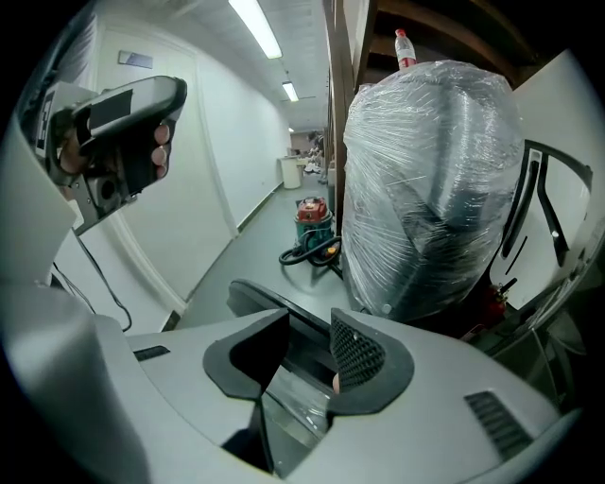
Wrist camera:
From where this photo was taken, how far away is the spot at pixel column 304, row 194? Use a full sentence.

Along the camera's viewing axis, the spot at pixel column 304, row 194 is 2.83 m out.

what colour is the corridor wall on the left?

white

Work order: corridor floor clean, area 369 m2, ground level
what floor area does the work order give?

369 m2

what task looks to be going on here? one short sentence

The task isn't clear, as the gripper is just held in a corridor with no obvious object being handled.

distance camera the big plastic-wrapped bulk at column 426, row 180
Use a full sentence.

In this image, the depth of the big plastic-wrapped bulk at column 426, row 180 is roughly 0.25 m.

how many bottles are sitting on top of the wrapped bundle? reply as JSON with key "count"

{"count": 1}

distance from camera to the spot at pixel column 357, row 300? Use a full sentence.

In camera coordinates, the spot at pixel column 357, row 300 has a depth of 0.65 m.

